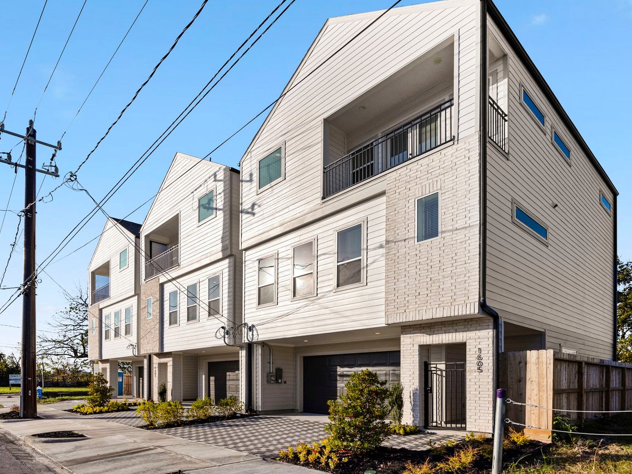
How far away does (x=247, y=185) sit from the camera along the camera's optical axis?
63.6 feet

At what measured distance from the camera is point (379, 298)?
13.7m

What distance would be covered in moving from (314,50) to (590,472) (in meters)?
13.5

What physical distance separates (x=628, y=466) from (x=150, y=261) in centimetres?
2184

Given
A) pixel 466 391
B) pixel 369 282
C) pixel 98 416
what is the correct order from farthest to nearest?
pixel 98 416, pixel 369 282, pixel 466 391

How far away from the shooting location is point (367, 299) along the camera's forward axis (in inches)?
553

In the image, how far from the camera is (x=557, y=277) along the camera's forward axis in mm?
15442

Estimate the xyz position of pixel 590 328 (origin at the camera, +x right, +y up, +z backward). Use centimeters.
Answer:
(891, -298, -1821)

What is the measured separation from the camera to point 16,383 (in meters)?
48.7

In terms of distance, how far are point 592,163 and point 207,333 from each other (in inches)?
596

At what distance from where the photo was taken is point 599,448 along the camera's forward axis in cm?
960

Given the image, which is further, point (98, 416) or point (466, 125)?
point (98, 416)

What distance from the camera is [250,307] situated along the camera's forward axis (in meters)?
18.6

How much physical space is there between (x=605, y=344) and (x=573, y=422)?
975 centimetres

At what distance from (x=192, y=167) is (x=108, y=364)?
60.7ft

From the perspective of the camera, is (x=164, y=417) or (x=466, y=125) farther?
(x=164, y=417)

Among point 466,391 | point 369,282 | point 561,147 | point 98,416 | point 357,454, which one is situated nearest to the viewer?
point 357,454

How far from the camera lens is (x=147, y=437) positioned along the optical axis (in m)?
13.6

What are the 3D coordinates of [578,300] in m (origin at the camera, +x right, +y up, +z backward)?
(8.02, -1.95, -17.12)

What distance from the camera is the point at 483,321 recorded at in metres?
11.6

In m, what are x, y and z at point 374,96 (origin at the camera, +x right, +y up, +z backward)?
(1.60, 3.84, -15.41)

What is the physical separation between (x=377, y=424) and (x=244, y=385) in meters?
9.32
